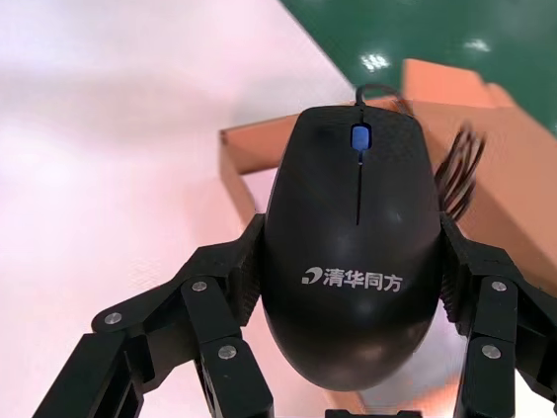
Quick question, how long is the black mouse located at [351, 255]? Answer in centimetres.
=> 9.4 cm
